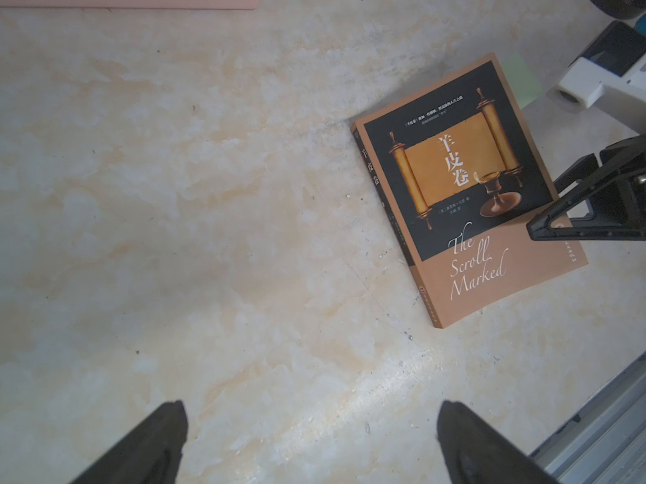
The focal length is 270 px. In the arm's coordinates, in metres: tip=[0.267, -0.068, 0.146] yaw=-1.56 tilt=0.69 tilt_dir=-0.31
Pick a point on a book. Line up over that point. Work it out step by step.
Book: pixel (460, 177)
Going straight down, the gripper lands at: (258, 341)
Error right in the picture: about 0.184 m
Error up in the picture: about 0.137 m
Picture right, in the arm's axes = (cos(yaw), sin(yaw)) = (cos(-1.56), sin(-1.56)) = (0.011, -1.000)
Picture up, in the arm's axes = (-sin(yaw), cos(yaw)) = (1.000, 0.011)
Move = error right * picture right + error up * picture up = 0.184 * (0.011, -1.000) + 0.137 * (1.000, 0.011) = (0.139, -0.182) m
Target = tip + move = (0.267, -0.068) + (0.139, -0.182) = (0.406, -0.250) m
Distance to move = sqrt(0.139^2 + (-0.182)^2) = 0.229 m
Lined up already (within 0.02 m)? 0.229 >= 0.02, so no
